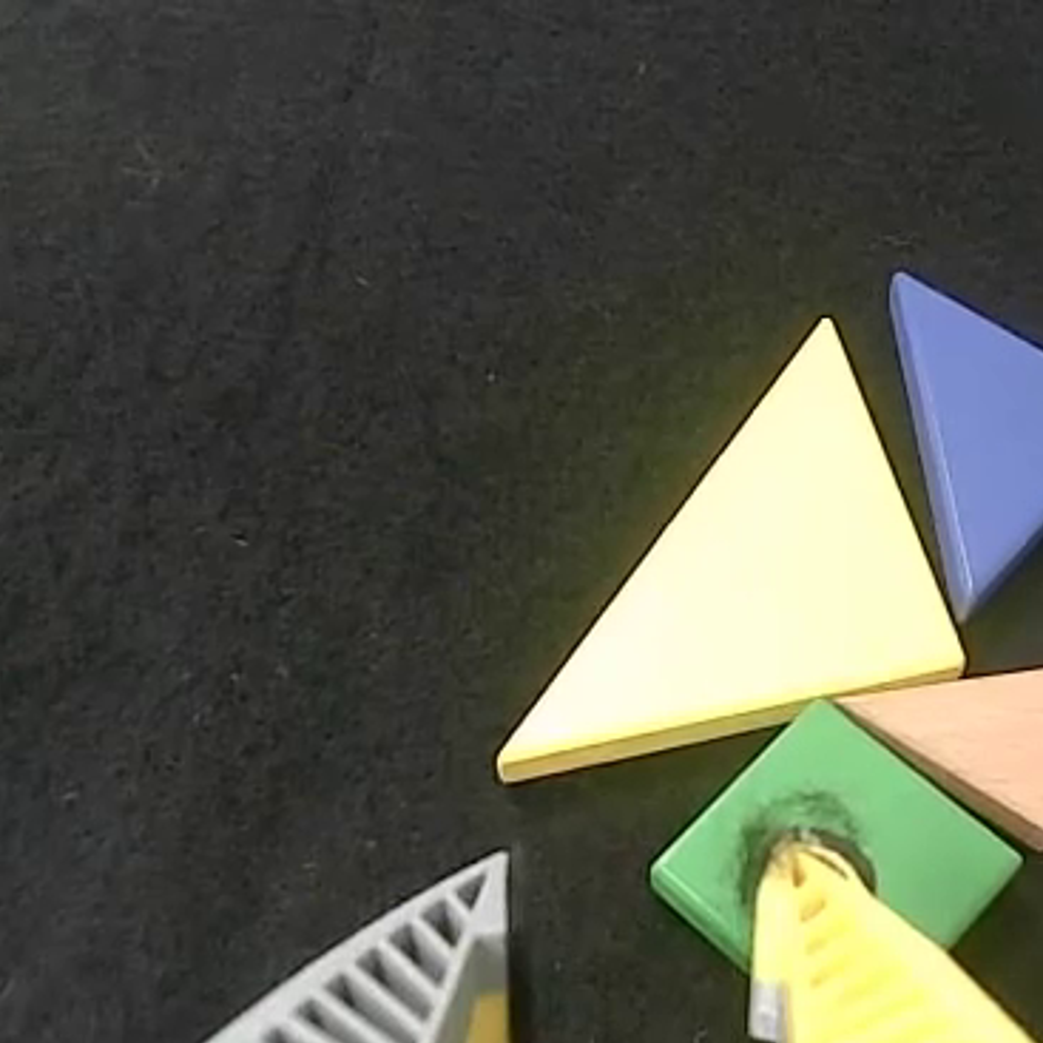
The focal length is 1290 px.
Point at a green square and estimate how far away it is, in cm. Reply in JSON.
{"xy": [828, 780], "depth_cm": 17.2}
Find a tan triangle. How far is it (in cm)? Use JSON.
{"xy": [1018, 746], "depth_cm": 17.7}
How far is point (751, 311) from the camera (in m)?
0.224
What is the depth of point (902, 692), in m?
0.180
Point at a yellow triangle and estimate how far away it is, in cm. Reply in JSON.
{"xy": [782, 595], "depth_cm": 18.8}
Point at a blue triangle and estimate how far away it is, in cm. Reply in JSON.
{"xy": [1018, 427], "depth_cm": 20.0}
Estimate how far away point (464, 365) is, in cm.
22.1
